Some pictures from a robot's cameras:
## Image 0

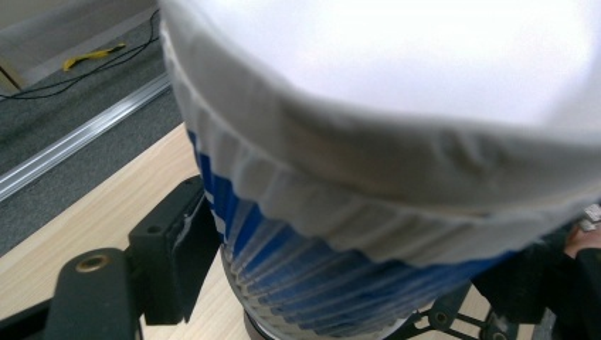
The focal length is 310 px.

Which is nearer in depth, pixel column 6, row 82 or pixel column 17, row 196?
pixel column 17, row 196

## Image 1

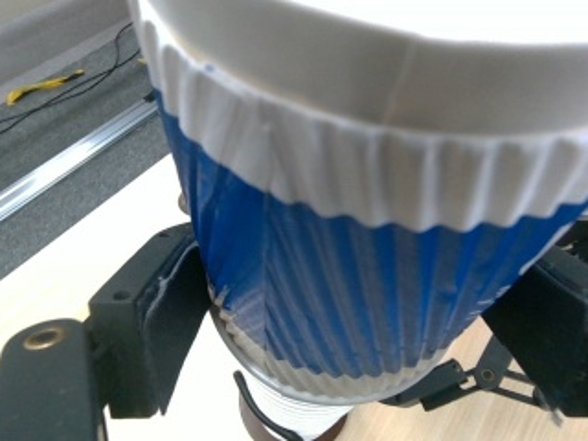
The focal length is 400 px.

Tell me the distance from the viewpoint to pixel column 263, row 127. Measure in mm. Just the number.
41

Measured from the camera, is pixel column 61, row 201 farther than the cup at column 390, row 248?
yes

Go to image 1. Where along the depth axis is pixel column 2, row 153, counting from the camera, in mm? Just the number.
1313

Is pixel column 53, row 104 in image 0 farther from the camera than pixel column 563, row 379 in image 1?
yes

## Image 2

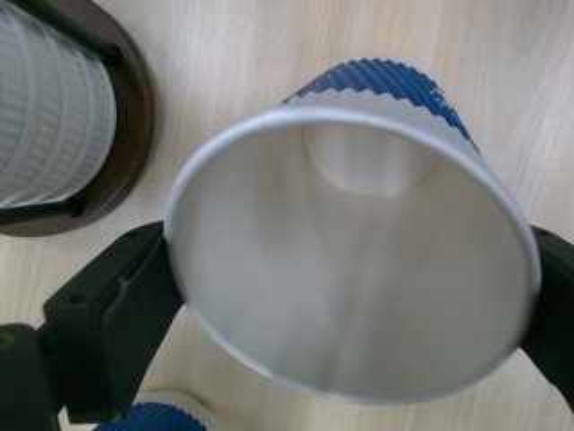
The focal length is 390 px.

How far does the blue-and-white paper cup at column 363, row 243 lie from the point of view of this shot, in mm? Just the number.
128

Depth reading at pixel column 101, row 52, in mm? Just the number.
147

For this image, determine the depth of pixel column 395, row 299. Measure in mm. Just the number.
104

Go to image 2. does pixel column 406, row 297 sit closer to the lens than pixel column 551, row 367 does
no

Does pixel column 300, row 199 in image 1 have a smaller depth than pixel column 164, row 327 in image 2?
yes

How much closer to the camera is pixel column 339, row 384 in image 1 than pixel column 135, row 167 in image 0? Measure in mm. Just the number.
383

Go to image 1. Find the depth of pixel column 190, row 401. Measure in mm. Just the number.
388

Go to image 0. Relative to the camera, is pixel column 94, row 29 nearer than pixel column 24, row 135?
no

